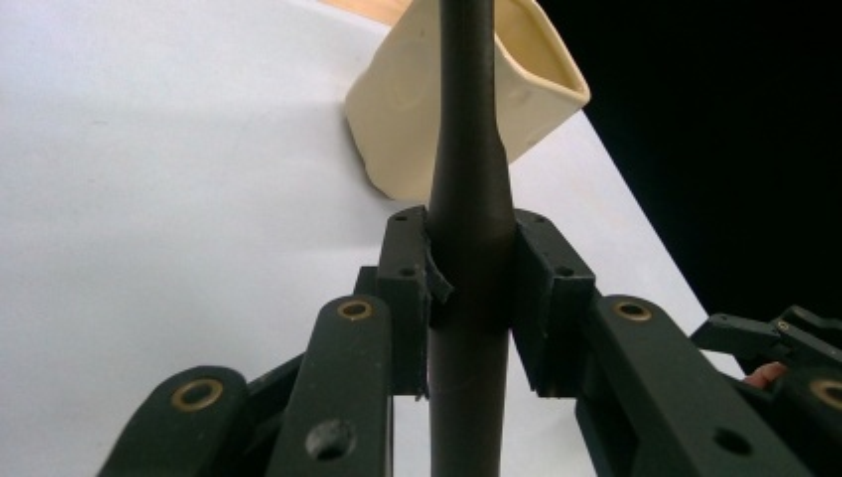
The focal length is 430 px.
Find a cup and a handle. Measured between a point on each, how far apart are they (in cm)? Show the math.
Cup: pixel (408, 110), depth ≈ 21.8 cm
Handle: pixel (471, 247), depth ≈ 9.1 cm
Gap in the image plane ≈ 6.9 cm
Depth gap = 21.8 − 9.1 = 12.7 cm
Distance = √(gap in the image plane² + depth gap²) = √(6.9² + 12.7²) = 14.5 cm
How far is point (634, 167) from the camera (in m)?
1.164
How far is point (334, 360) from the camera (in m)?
0.061
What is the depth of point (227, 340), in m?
0.166
